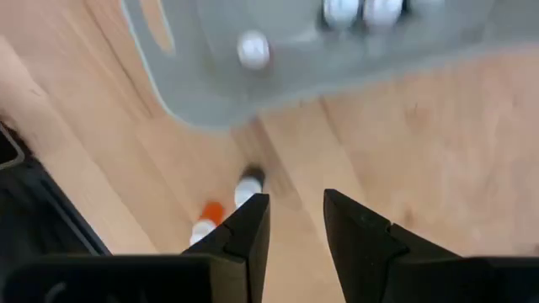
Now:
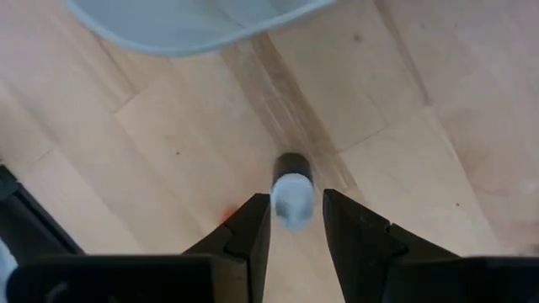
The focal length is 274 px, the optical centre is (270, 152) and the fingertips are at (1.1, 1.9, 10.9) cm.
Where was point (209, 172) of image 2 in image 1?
[196, 175]
